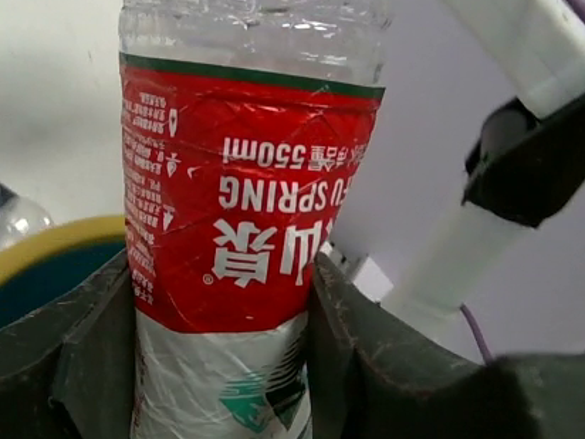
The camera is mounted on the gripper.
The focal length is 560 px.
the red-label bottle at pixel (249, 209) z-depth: 10.6 centimetres
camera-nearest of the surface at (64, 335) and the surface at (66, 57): The surface at (64, 335)
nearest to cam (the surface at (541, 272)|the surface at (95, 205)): The surface at (95, 205)
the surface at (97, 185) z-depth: 58.3 centimetres
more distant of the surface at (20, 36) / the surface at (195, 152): The surface at (20, 36)
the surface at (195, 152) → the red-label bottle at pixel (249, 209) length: 1.5 centimetres
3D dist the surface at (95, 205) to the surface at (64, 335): 51.5 centimetres
